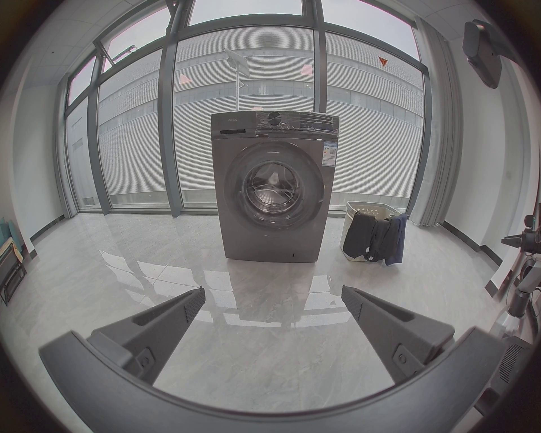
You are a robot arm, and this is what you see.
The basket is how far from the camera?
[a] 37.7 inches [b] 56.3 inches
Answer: [a]
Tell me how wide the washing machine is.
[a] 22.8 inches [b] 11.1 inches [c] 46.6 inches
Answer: [a]
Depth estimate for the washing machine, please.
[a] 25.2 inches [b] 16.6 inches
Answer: [a]
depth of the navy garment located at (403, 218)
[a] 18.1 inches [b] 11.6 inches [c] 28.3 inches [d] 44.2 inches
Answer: [c]
